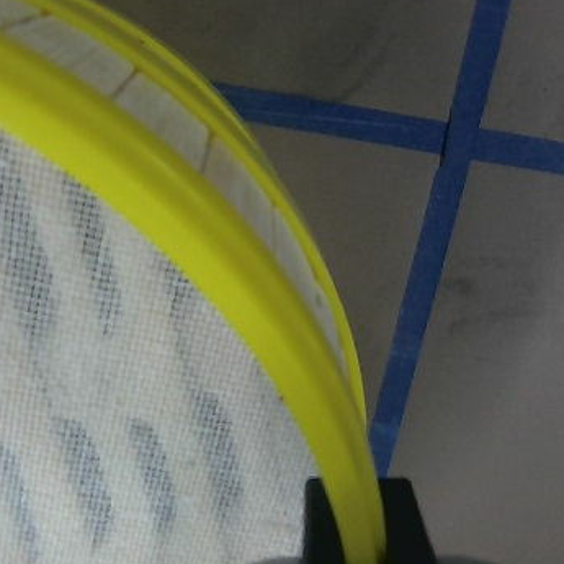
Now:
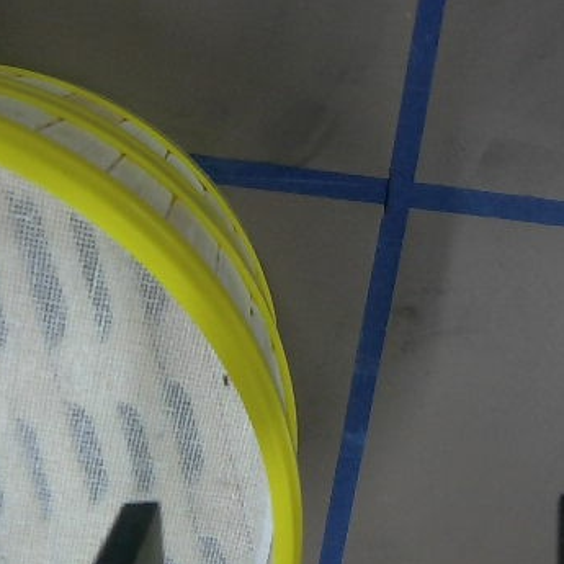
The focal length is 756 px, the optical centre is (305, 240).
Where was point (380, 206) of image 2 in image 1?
[435, 156]
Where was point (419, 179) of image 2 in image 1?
[486, 124]
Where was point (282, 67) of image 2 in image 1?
out of view
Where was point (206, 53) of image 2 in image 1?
out of view
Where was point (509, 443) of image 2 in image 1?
out of view
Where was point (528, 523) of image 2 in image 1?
out of view
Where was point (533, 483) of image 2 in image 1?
out of view
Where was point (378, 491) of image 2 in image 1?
hidden
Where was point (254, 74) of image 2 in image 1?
out of view
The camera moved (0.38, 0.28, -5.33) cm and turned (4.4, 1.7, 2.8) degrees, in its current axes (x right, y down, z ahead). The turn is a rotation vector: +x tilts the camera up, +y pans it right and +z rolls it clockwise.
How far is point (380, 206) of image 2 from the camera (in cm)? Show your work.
Same point in image 1: (435, 156)
Lens distortion: small
Corrected for the turn = (435, 156) rotated by (-4.4, -1.7, -2.8) degrees = (409, 209)
Parallax in x = 409 - 380 = 29 px
Pixels from centre = 409 - 305 = 104 px
Depth = (focal length * move right - pixels from centre * move ahead) / parallax = (756 * 0.38 - 104 * (-5.33)) / 29 = (287.28 - (-554.32)) / 29 = 841.6 / 29 = 29.0 cm
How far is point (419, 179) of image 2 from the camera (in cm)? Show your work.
Same point in image 1: (486, 124)
Lens distortion: small
Corrected for the turn = (486, 124) rotated by (-4.4, -1.7, -2.8) degrees = (457, 175)
Parallax in x = 457 - 419 = 38 px
Pixels from centre = 457 - 305 = 152 px
Depth = (focal length * move right - pixels from centre * move ahead) / parallax = (756 * 0.38 - 152 * (-5.33)) / 38 = (287.28 - (-810.16)) / 38 = 1097.44 / 38 = 28.9 cm
